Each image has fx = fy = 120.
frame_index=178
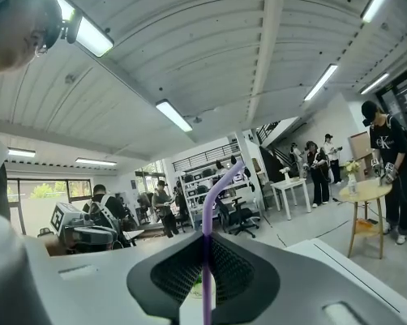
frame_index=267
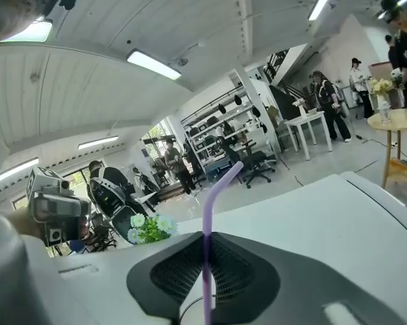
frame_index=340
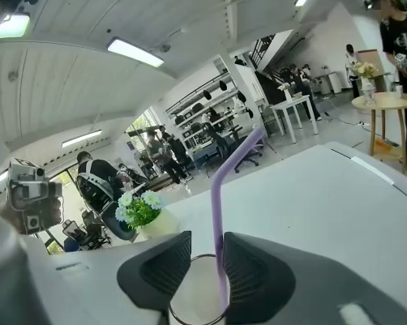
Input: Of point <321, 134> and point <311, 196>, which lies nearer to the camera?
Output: Point <311, 196>
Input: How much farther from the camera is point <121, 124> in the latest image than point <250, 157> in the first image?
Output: 0.85 m
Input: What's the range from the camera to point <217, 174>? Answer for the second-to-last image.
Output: About 3.10 m
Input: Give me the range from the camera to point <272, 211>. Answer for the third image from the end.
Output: About 2.86 m
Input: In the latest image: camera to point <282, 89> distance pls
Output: About 1.83 m
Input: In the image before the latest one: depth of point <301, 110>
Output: About 1.80 m
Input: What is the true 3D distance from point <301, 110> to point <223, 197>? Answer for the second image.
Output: About 2.20 m
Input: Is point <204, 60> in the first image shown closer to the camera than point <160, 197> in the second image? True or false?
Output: True
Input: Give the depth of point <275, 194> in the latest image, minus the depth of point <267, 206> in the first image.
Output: -2.92 m
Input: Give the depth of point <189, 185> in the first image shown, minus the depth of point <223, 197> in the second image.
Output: 1.51 m
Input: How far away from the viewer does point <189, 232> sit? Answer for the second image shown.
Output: About 0.43 m
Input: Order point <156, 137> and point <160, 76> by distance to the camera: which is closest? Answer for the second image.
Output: Point <160, 76>
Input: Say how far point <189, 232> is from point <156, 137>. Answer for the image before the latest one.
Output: About 5.26 m
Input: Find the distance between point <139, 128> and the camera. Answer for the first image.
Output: About 2.69 m
